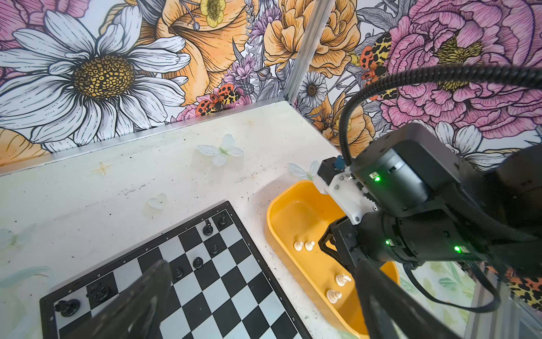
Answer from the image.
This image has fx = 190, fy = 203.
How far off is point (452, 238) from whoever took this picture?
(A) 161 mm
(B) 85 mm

A

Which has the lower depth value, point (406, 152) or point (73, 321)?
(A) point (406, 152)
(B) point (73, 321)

A

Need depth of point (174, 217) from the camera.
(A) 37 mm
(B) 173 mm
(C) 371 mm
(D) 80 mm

C

